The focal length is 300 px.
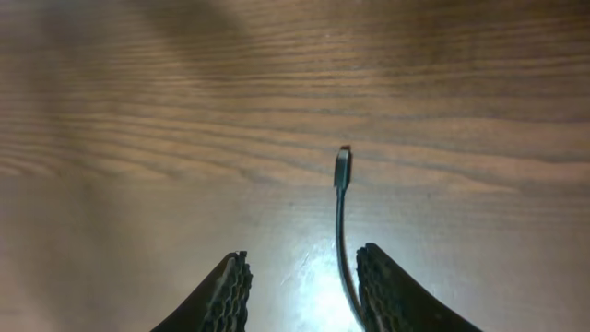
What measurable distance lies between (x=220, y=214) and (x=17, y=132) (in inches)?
11.43

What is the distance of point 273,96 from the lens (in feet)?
0.822

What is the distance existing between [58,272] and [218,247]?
0.230 meters

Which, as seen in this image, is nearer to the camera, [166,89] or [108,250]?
[166,89]

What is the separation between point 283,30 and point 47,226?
358mm

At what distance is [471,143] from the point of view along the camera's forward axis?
20.7 centimetres

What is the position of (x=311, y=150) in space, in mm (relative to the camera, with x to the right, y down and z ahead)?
(15, -11, 244)

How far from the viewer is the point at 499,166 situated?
0.203 metres

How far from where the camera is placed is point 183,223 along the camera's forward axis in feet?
0.953

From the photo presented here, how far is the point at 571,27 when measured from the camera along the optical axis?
7.27 inches

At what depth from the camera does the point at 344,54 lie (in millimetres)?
230

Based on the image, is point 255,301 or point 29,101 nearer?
point 255,301

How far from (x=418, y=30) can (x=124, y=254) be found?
0.348 metres

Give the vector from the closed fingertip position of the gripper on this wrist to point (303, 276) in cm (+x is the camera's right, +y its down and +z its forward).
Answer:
(1.0, 6.0, 16.0)

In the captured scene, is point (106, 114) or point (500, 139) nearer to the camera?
point (500, 139)

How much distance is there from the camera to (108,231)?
0.324 metres

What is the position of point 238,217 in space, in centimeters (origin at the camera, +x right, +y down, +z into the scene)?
(-4.9, 4.8, 27.1)

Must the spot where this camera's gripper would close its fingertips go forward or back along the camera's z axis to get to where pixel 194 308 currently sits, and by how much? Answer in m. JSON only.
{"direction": "back", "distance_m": 0.032}

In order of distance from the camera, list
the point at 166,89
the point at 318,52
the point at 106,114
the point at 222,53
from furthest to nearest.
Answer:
1. the point at 106,114
2. the point at 166,89
3. the point at 222,53
4. the point at 318,52

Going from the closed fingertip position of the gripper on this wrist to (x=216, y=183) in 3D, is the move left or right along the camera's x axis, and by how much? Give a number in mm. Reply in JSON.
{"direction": "left", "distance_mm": 70}

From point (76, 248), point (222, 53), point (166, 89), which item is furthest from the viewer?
point (76, 248)

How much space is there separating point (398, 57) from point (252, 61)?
0.118 metres

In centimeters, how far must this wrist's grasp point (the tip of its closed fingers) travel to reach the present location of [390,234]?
15.5

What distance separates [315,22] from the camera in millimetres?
234

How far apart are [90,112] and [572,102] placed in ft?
1.359

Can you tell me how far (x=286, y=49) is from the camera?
0.244m

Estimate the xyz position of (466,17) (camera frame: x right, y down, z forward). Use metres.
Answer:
(0.118, -0.101, 0.202)
